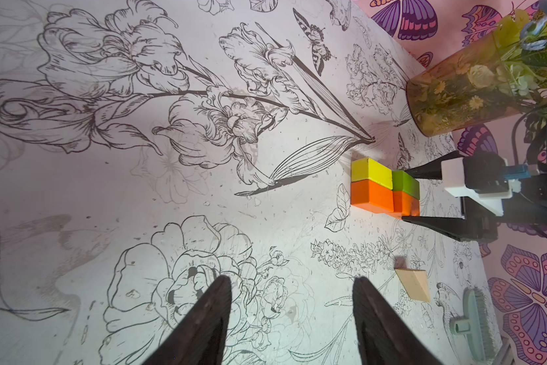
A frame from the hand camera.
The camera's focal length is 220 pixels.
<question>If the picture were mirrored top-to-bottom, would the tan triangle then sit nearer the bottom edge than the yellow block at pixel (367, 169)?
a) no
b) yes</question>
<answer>a)</answer>
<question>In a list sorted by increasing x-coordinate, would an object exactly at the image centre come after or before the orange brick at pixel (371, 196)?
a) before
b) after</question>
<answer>a)</answer>
